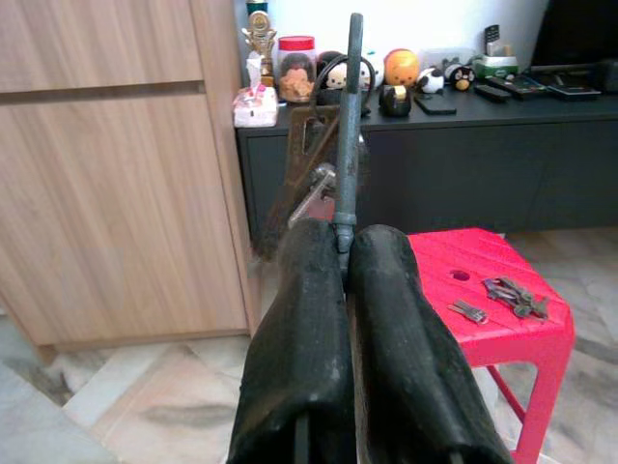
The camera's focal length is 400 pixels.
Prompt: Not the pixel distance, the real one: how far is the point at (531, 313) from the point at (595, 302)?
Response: About 82.0 cm

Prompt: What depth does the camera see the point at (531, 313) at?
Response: About 55.1 cm

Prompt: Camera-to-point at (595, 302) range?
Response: About 115.8 cm

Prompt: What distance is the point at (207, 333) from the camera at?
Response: About 100.8 cm

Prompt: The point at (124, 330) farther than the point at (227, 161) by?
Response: About 19.8 cm

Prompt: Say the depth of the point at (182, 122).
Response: About 69.3 cm

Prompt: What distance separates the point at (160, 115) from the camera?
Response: About 68.3 cm

